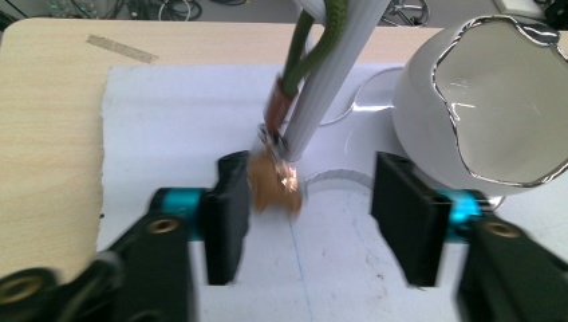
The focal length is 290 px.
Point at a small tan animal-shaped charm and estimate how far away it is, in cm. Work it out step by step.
Pixel: (272, 179)
Endpoints: (266, 146), (278, 204)
Size in the image = √((278 − 266)² + (204 − 146)²) = 59 px
True size ≈ 4.5 cm
Depth = focal length × true size ÷ size in the image = 290 × 4.5 ÷ 59 = 22.1 cm
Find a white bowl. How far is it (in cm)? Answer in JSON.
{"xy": [480, 113], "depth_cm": 26.2}
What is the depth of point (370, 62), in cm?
33.4
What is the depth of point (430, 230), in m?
0.077
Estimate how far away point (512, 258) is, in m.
0.060
